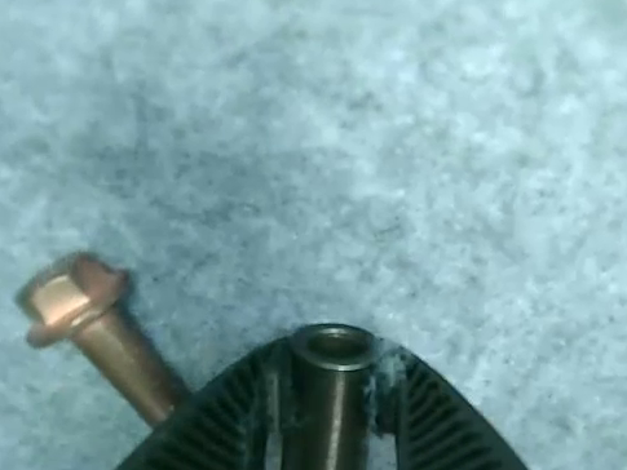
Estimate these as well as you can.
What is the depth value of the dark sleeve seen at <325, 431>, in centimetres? 10.7 cm, roughly.
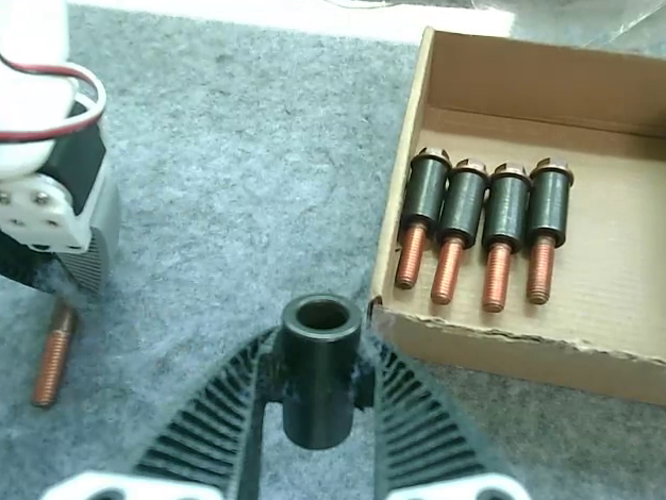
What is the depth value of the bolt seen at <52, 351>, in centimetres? 20.2 cm, roughly.
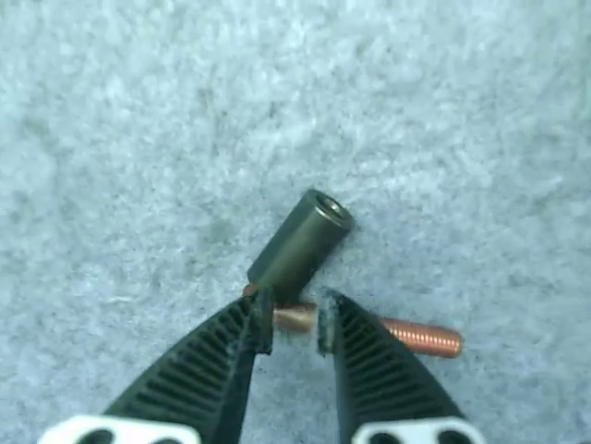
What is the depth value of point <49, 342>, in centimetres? 16.2 cm, roughly.
